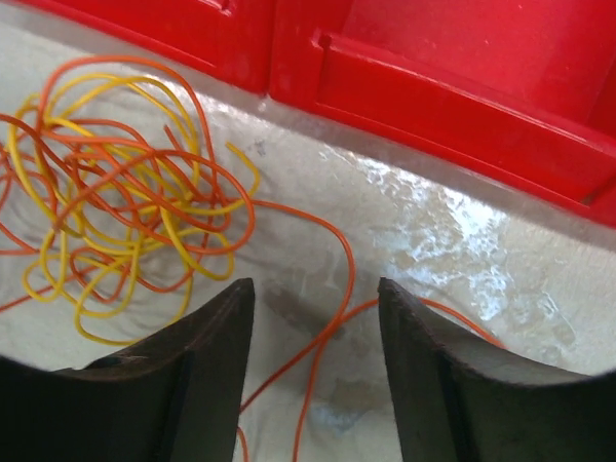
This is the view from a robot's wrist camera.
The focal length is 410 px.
Kindly provide the distance between pixel (56, 149) and pixel (220, 421). Give it in cm. Tell me briefly.
Measured point to point, pixel (56, 149) and pixel (220, 421) are 13.4 cm apart.
How far off is pixel (406, 32) from whoever took this picture? Give it in cm. Tell me briefly.
Seen from the camera, pixel (406, 32) lies at a depth of 15.2 cm.
Can you tell how far pixel (600, 91) is from the camera? Give it in cm. Tell me briefly.
Pixel (600, 91) has a depth from the camera of 14.5 cm.
Taking pixel (198, 443) as the closer one, how much farther is pixel (38, 278)? Give it in cm. Tell me briefly.
The difference in camera distance, pixel (38, 278) minus pixel (198, 443), is 9.4 cm.
For this image, is pixel (56, 149) less than 9 cm away from the camera? Write 1 for yes and 0 for no.
0
Can you measure pixel (406, 32) to pixel (38, 278)? Give it in cm. Tell me briefly.
The distance separating pixel (406, 32) and pixel (38, 278) is roughly 18.2 cm.
Give me the range from the camera to pixel (572, 15). Give it in cm. Tell me briefly.
From the lens, pixel (572, 15) is about 14.6 cm away.
Depth estimate for pixel (220, 421), please. Give it in cm. Tell me briefly.
The depth of pixel (220, 421) is 9.8 cm.
